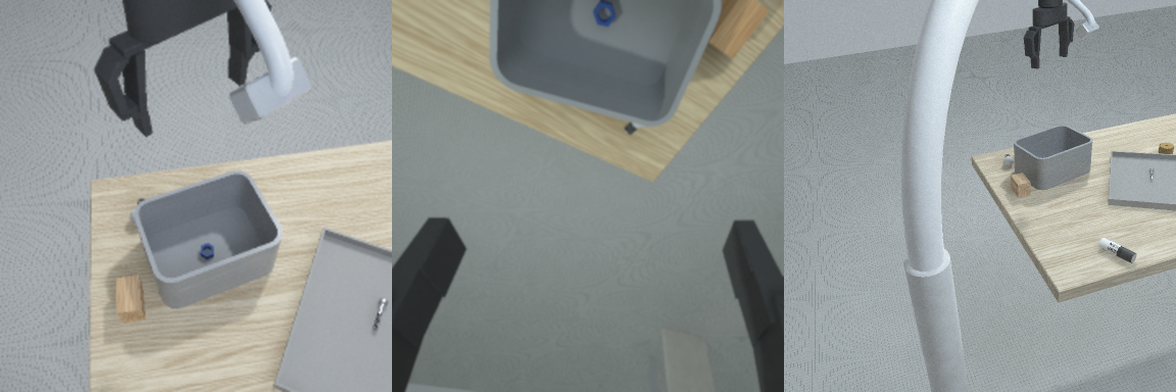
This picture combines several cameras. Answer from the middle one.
(1) Is the block at (736, 24) less than 0.13 metres from the gripper's fingertips? Reply YES or NO.
Solution: NO.
(2) distance gripper fingertips→the nut at (597, 17)? Roughly is fine.
Solution: 0.27 metres.
